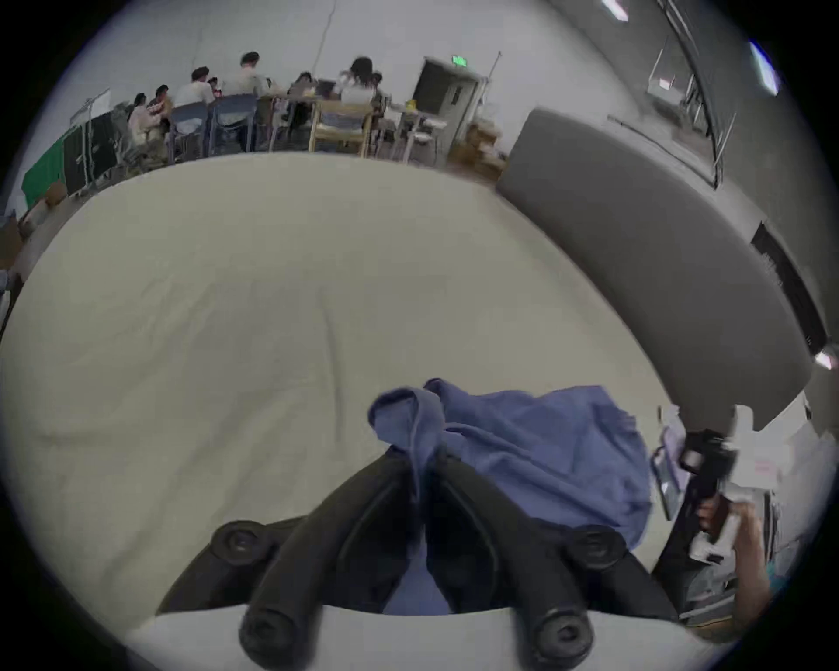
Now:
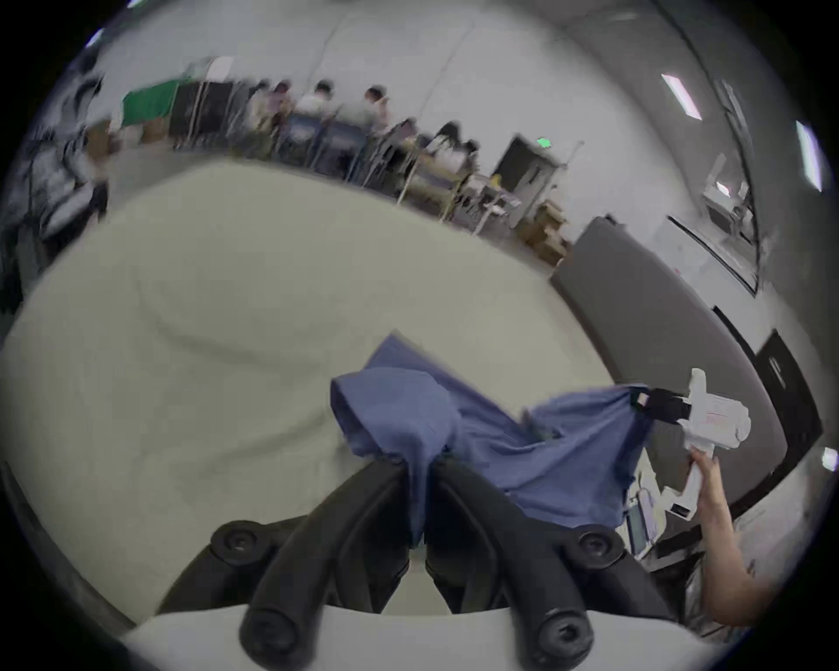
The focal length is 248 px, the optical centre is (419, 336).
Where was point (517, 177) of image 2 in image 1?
[438, 101]
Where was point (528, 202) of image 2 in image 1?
[456, 124]
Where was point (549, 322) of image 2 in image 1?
[506, 231]
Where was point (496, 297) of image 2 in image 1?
[426, 215]
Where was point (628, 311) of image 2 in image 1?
[601, 202]
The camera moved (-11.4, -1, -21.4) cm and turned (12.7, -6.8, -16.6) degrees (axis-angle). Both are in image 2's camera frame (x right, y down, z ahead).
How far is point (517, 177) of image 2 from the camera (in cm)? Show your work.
In image 1: (438, 101)
Lens distortion: too large to triangulate
Depth by eye ≈ 539.0 cm
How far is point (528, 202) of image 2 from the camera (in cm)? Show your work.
In image 1: (456, 124)
Lens distortion: too large to triangulate
Depth by eye ≈ 551.6 cm
